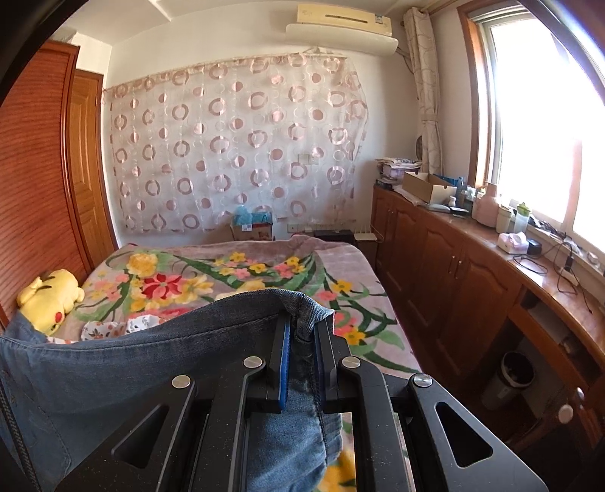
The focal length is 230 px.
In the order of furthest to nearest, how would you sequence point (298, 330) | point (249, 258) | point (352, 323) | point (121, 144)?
point (121, 144) → point (249, 258) → point (352, 323) → point (298, 330)

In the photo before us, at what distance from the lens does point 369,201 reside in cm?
191.8

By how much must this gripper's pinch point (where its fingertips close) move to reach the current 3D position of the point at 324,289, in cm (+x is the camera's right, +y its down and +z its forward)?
(9.6, 7.0, 79.6)

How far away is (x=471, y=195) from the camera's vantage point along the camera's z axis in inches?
45.35

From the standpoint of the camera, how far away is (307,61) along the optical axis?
52.71 inches

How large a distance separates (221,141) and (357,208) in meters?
1.23

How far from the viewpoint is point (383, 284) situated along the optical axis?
5.992ft

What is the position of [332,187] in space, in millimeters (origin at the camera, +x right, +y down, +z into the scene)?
(259, -594, 1826)

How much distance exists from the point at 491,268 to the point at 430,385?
1062 millimetres

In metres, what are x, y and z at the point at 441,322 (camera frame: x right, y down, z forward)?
(0.788, 0.334, 1.122)

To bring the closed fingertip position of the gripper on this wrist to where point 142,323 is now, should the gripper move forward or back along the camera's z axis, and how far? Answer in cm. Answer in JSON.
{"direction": "forward", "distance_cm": 45.6}

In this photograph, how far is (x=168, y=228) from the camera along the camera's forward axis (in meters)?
1.82

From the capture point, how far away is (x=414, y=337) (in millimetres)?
1307

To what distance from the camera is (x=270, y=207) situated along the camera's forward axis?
1870 mm

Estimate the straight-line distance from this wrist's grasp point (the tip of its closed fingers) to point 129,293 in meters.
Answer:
0.98

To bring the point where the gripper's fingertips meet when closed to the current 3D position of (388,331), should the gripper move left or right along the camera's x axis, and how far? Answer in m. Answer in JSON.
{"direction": "right", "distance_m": 0.286}

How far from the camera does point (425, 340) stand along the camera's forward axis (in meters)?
1.21

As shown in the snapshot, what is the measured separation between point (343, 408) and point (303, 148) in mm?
1852

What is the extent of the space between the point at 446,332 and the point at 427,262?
428mm

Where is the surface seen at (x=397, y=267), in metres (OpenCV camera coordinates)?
(0.709, 0.035, 1.614)

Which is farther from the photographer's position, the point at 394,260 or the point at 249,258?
the point at 394,260

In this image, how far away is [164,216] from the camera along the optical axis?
176.6 centimetres

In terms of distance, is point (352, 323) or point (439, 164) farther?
point (439, 164)

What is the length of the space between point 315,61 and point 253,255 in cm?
156.5

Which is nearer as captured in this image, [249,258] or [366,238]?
[249,258]

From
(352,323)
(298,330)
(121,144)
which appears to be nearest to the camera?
(298,330)

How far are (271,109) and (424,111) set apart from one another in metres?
1.15
